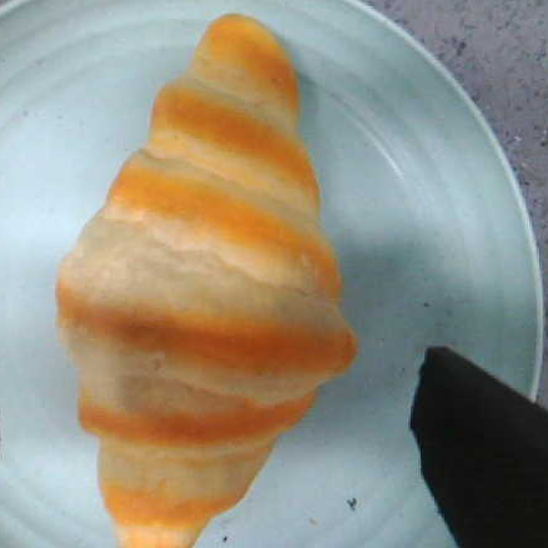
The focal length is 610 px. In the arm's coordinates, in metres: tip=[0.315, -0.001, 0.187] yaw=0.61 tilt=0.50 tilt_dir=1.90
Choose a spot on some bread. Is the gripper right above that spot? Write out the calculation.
Bread: pixel (202, 328)
Going straight down, the gripper lands at: (192, 382)
Error right in the picture ≈ 0.003 m
Error up in the picture ≈ 0.013 m
Picture right, in the arm's axes = (cos(yaw), sin(yaw)) = (cos(0.61), sin(0.61)) = (0.820, 0.573)
Picture up, in the arm's axes = (-sin(yaw), cos(yaw)) = (-0.573, 0.820)
Move = error right × picture right + error up × picture up = 0.003 × (0.820, 0.573) + 0.013 × (-0.573, 0.820) = (-0.005, 0.012) m
Target = tip + move = (0.315, -0.001) + (-0.005, 0.012) = (0.310, 0.011) m
Distance to move = √((-0.005)² + 0.012²) = 0.013 m
Lined up (within 0.02 m)? 0.013 < 0.02, so yes
